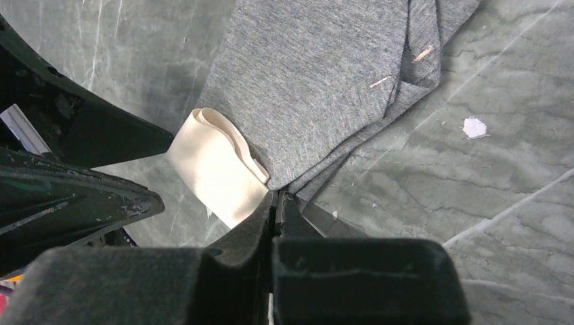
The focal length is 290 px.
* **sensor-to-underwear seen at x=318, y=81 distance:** 12cm
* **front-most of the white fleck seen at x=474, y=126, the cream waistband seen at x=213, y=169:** the white fleck
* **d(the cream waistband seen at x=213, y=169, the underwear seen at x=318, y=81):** 7cm
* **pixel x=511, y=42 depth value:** 9cm
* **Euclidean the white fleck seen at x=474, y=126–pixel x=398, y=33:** 4cm
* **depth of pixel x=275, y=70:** 13cm
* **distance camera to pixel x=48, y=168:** 13cm
